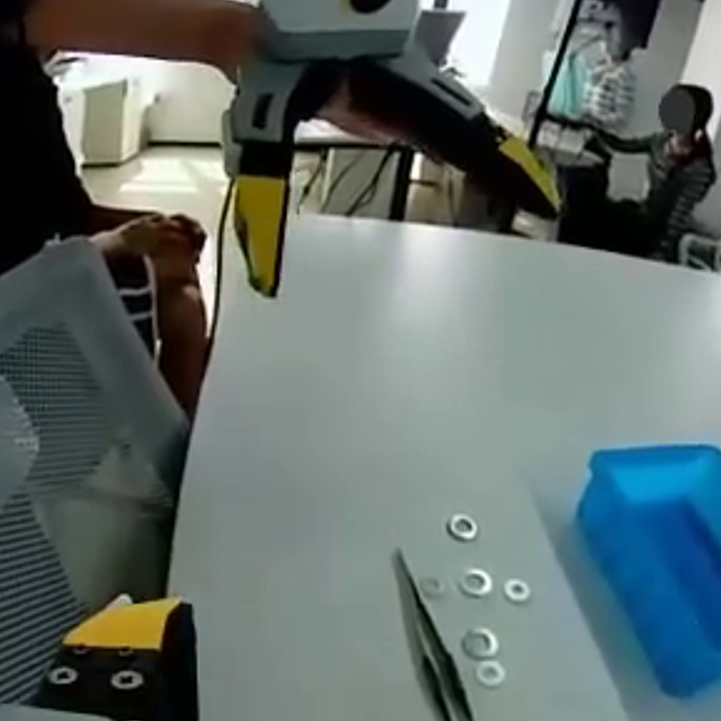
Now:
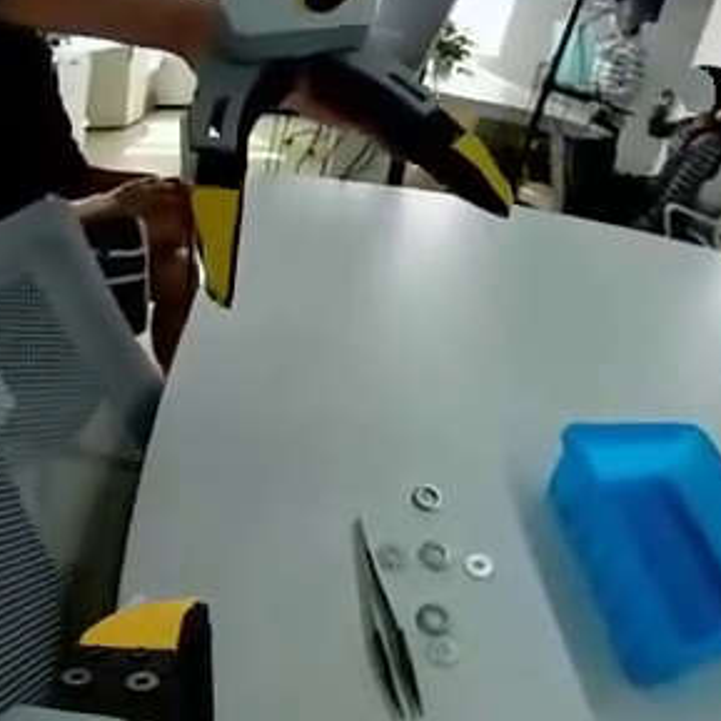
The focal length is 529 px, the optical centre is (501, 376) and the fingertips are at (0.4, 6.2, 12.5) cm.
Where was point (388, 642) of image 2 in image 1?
[438, 667]
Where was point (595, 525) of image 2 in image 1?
[623, 546]
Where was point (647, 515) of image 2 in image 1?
[673, 534]
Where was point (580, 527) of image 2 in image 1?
[606, 549]
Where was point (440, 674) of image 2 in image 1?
[489, 696]
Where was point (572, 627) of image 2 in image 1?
[609, 644]
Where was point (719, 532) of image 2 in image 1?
out of view
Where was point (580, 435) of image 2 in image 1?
[606, 460]
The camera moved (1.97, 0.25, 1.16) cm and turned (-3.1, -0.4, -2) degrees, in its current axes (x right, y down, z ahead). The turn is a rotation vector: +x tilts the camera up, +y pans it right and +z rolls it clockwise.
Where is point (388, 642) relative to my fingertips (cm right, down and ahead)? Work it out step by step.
Match in image 1: (438, 667)
Lens distortion: too large to triangulate
Depth by eye ≈ 23.9 cm
Right of the camera ≈ -5.7 cm
Down from the camera ≈ 13.4 cm
Offset = (right, down, depth) - fingertips = (-5.7, 13.4, 23.9) - (0.4, 6.2, 12.5) = (-6.1, 7.2, 11.4) cm
Between the fingers? no
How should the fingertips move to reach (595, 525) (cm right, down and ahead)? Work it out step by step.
Match in image 1: (623, 546)
Lens distortion: too large to triangulate
Depth by eye ≈ 29.8 cm
Right of the camera ≈ 5.5 cm
Down from the camera ≈ 8.7 cm
Offset = (right, down, depth) - fingertips = (5.5, 8.7, 29.8) - (0.4, 6.2, 12.5) = (5.1, 2.5, 17.3) cm
Between the fingers? no
